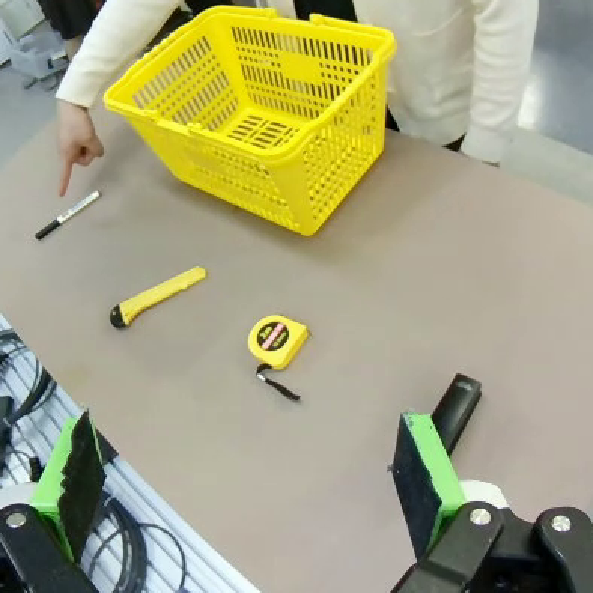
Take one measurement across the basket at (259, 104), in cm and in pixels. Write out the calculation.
True size ≈ 27.4 cm
Edge pixels: (212, 192), (290, 20)
Size in pixels = sqrt((290 - 212)^2 + (192 - 20)^2) = 189 px
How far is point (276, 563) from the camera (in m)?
0.48
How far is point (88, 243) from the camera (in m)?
0.86
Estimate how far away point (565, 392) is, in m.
0.49
